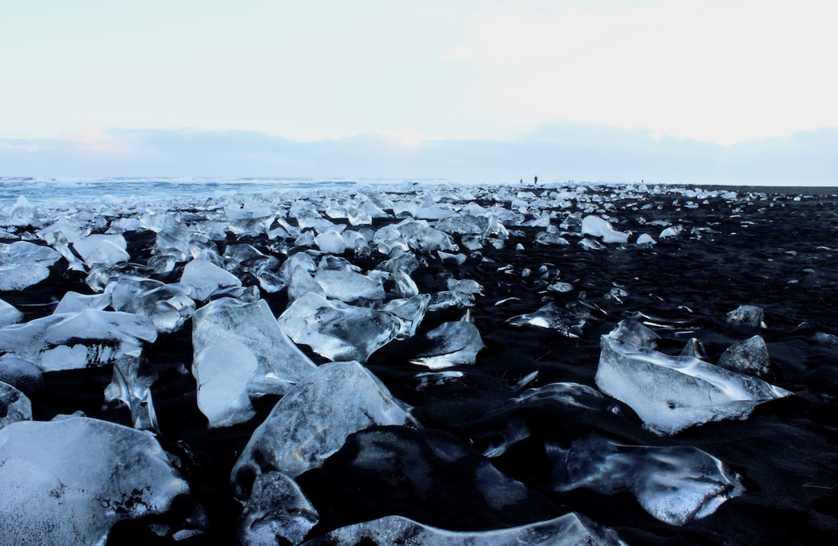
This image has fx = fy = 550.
**the depth at the glacial ice block at [676, 386]?**
1.76 metres.

**the depth at pixel [305, 442]?**
1.46 metres.

**the depth at pixel [575, 435]?**
1.51 metres.

**the depth at pixel [61, 356]?**
2.03 metres.

**the depth at pixel [427, 452]?**
1.44 metres.

**Give me the direct distance from pixel [305, 442] to the glacial ice block at [676, 386].**
1.17 metres.

